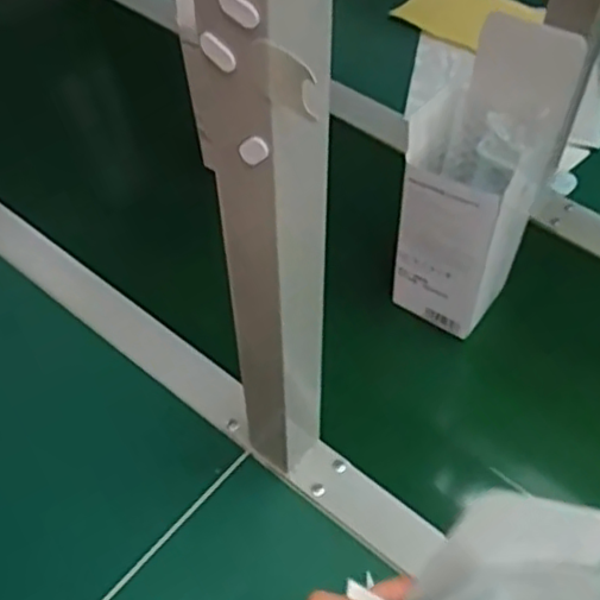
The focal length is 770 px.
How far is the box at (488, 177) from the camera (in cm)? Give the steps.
Edge pixels: (522, 19), (421, 319)
Actual span ≈ 24.0 cm
Span in the image = √((522 - 421)² + (319 - 19)²) = 317 px
Distance from the camera = focal length · actual span / span in the image = 770 · 24.0 / 317 = 58.3 cm
